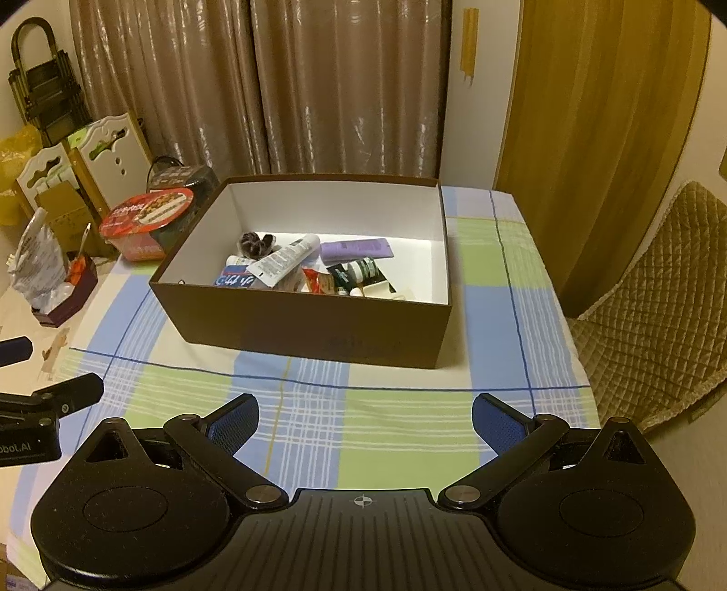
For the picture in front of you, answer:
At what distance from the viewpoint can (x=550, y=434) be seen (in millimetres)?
76

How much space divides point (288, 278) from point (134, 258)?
1.094 ft

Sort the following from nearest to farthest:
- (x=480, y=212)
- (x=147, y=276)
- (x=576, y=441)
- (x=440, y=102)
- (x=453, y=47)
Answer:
(x=576, y=441)
(x=147, y=276)
(x=480, y=212)
(x=453, y=47)
(x=440, y=102)

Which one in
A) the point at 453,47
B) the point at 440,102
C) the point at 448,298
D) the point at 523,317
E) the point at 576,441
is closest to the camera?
the point at 576,441

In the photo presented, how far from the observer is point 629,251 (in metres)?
0.748

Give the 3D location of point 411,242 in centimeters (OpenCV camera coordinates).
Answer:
(8.0, -11.8, 54.3)

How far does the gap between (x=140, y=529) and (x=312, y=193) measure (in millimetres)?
515

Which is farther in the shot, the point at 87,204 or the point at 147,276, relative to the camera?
the point at 87,204

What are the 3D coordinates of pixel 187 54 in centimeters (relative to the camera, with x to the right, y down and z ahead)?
(-77.8, -115.2, 101.5)

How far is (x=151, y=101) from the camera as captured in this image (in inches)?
46.49

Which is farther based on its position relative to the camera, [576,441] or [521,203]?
[521,203]

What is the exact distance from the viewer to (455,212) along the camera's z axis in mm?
598

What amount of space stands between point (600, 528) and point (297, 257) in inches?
18.51

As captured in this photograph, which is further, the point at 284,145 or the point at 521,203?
the point at 284,145

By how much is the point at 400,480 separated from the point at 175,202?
1.777ft

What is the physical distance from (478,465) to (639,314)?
67.7cm

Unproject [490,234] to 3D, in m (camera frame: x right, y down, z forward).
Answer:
(0.225, -0.140, 0.557)

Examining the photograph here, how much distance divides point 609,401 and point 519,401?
55.1 cm

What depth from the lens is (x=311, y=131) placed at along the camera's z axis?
4.548ft

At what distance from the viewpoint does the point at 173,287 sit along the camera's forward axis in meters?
0.336

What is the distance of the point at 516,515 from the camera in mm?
47

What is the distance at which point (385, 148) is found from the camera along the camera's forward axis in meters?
1.433

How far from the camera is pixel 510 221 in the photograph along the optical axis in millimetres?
582
